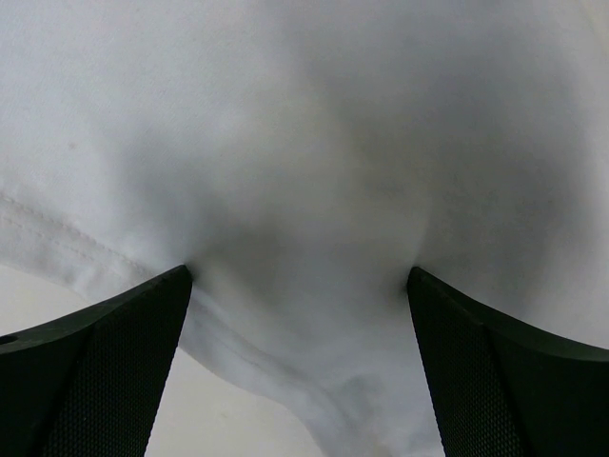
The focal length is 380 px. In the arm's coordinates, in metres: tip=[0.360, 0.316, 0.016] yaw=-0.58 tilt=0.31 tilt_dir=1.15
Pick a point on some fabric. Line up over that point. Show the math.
Fabric: pixel (299, 149)
Going straight down, the gripper lands at: (298, 273)
Error right in the image: about 0.002 m
Error up in the image: about 0.052 m
Image right, in the arm's axes = (cos(yaw), sin(yaw)) = (cos(-0.58), sin(-0.58)) = (0.836, -0.548)
Image up, in the arm's axes = (-sin(yaw), cos(yaw)) = (0.548, 0.836)
Move = error right * image right + error up * image up = 0.002 * (0.836, -0.548) + 0.052 * (0.548, 0.836) = (0.030, 0.042) m
New position = tip + move = (0.360, 0.316) + (0.030, 0.042) = (0.390, 0.358) m
Distance to move = sqrt(0.030^2 + 0.042^2) = 0.052 m
Lined up before moving (within 0.02 m)? 0.052 >= 0.02, so no
